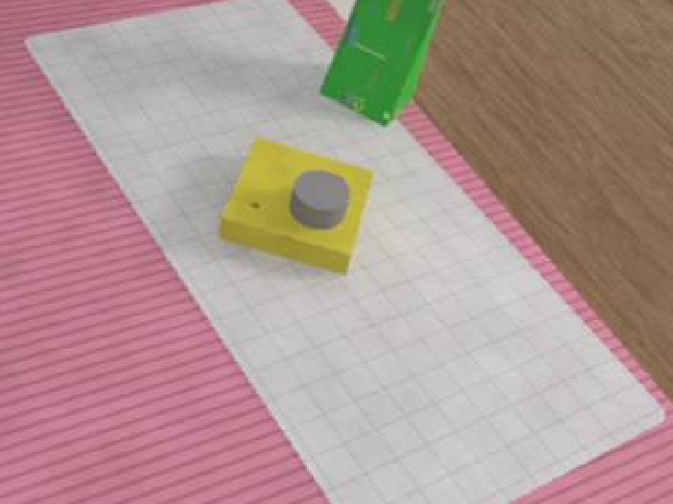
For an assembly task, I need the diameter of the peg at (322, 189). About 1.9 inches
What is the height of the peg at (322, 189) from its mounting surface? About 0.9 inches
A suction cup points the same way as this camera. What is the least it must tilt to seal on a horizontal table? About 45 degrees
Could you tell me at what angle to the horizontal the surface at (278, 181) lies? About 0 degrees
